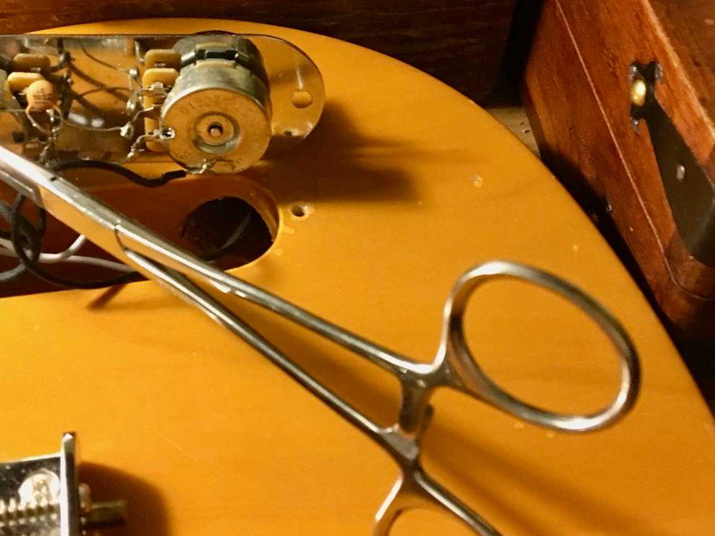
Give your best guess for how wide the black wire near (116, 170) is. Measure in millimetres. The black wire near (116, 170) is roughly 2 mm across.
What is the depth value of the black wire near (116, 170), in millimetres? The picture puts the black wire near (116, 170) at a depth of 301 mm.
